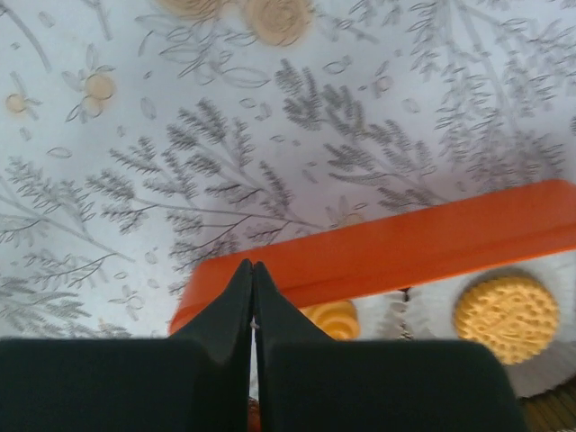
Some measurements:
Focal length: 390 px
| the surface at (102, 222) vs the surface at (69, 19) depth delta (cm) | 2.8 |
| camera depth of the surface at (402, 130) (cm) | 18.6 |
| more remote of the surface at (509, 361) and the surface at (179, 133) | surface at (509, 361) |
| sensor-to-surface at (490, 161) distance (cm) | 19.2 |
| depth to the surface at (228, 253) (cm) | 20.1 |
